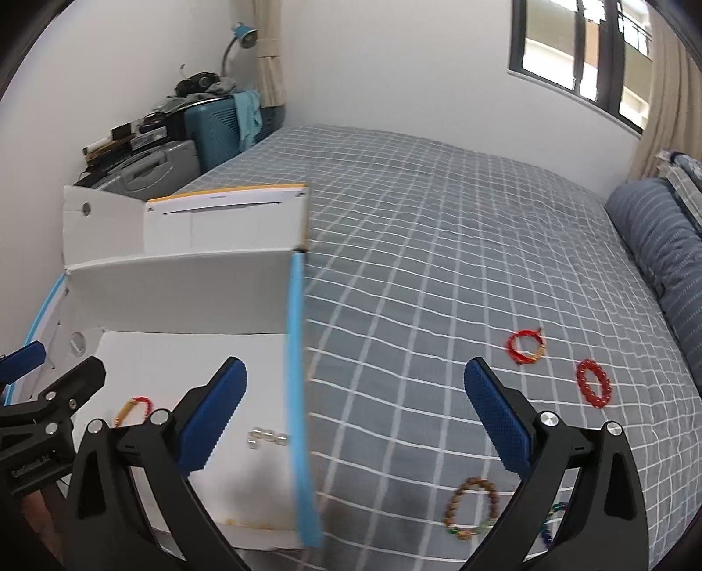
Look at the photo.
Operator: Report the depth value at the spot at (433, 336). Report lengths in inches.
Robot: 12.7 in
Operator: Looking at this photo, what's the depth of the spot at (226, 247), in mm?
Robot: 439 mm
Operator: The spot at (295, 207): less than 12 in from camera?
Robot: No
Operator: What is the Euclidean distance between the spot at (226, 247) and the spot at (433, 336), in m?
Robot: 0.372 m
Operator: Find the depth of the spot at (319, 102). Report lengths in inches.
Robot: 39.8 in
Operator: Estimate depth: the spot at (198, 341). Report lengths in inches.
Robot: 11.4 in
